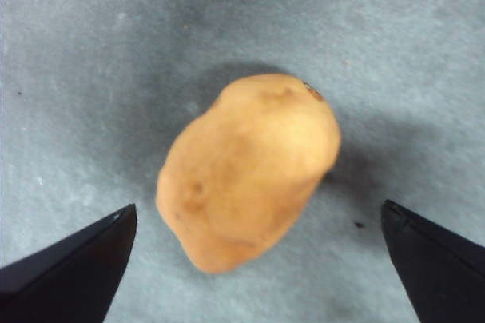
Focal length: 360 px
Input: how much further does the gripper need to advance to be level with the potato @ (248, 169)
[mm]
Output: 11 mm
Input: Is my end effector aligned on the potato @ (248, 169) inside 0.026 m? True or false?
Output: true
